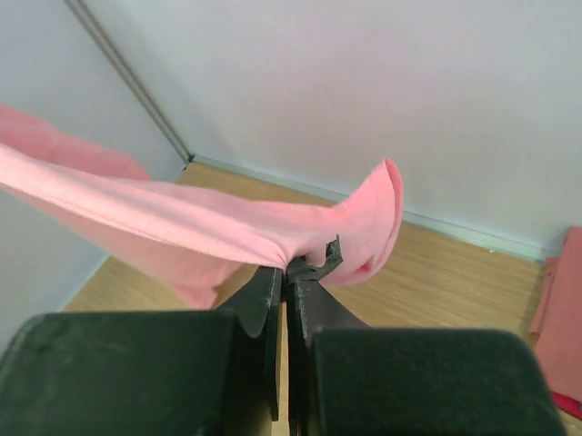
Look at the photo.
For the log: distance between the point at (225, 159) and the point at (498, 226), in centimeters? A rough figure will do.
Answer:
66 centimeters or so.
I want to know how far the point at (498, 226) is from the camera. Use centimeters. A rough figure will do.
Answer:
60 centimeters.
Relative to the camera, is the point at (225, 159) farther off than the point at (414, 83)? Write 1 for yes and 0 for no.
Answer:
1
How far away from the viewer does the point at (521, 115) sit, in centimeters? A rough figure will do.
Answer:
Depth: 43 centimeters.
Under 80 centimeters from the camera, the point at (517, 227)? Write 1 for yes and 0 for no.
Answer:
1
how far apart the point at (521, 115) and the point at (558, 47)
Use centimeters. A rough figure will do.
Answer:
It's about 9 centimeters.
